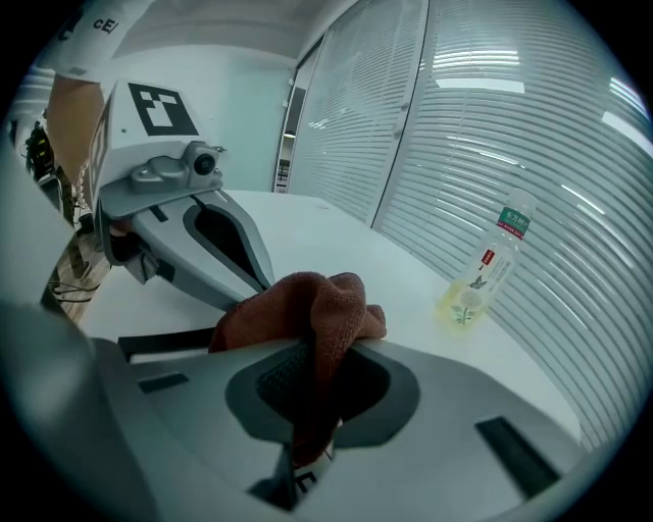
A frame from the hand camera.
In three-dimensional space, how far apart are the spot at pixel (x=274, y=123) and the spot at pixel (x=441, y=270), in centimetres? Number only. 226.2
Kindly provide the distance between the spot at pixel (x=268, y=132) and the cloth located at (x=305, y=302). [centimetres] Number only. 226.6
In the actual world, the spot at pixel (x=281, y=291) is how far from the spot at pixel (x=268, y=202), in centimetres? Number only. 52.4
The spot at pixel (x=274, y=123) closer than the spot at pixel (x=281, y=291)? True or false? false
For this image, is the spot at pixel (x=332, y=316) less than 4 cm away from the camera? True or false? false
Measure the spot at pixel (x=232, y=142) to the spot at pixel (x=332, y=316), straight line. [centimetres] Number only. 229.1
